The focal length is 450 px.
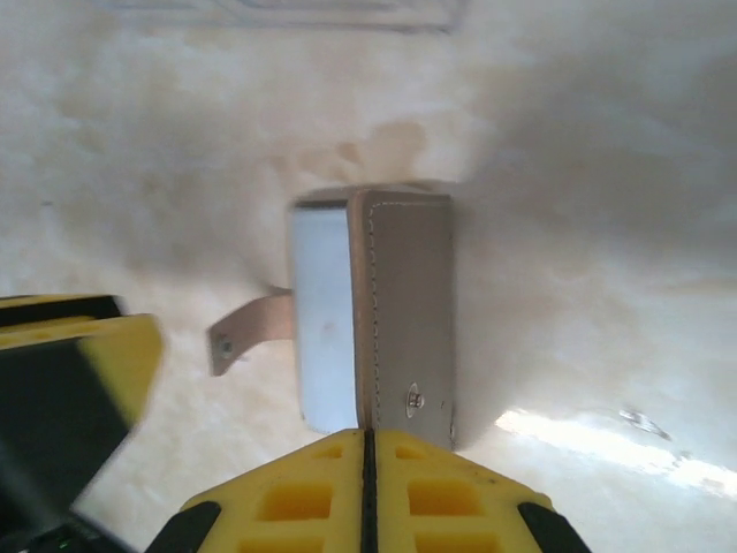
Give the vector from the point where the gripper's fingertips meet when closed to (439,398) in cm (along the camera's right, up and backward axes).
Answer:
(2.4, -0.5, -6.4)

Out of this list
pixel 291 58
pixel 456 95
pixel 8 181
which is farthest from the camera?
pixel 8 181

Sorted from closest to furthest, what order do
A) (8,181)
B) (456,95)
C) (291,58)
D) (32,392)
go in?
1. (32,392)
2. (456,95)
3. (291,58)
4. (8,181)

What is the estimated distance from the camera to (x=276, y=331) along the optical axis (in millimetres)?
216

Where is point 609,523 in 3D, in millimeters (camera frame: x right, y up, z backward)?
(83, -83, -154)

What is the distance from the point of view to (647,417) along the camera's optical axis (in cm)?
14.3

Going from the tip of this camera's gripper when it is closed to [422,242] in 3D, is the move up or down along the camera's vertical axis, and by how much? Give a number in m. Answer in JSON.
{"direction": "up", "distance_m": 0.047}

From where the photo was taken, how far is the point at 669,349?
0.449ft

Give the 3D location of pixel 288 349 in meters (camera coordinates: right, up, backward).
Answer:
(-0.038, -0.033, -0.217)

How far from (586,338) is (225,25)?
7.93 inches

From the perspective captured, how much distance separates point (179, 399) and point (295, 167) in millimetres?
162

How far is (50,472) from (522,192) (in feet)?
0.554

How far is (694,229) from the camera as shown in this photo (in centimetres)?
12.9

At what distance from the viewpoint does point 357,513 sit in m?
0.062

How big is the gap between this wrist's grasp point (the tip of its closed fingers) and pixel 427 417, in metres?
0.056

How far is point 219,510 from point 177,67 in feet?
0.744

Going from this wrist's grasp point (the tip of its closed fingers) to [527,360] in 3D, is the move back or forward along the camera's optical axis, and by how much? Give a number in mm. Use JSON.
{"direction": "forward", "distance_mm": 66}

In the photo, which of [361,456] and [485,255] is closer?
[361,456]

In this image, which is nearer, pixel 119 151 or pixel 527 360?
pixel 527 360

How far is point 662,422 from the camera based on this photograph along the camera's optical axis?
0.141 meters

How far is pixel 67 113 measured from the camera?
0.925ft

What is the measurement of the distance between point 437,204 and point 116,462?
1.008 feet

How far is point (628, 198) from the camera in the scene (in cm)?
13.6

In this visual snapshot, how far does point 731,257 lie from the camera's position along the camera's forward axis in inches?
4.94

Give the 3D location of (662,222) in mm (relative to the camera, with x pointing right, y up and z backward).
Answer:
(87, 17, -133)

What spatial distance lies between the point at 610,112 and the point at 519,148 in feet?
0.091

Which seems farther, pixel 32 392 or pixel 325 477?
pixel 32 392
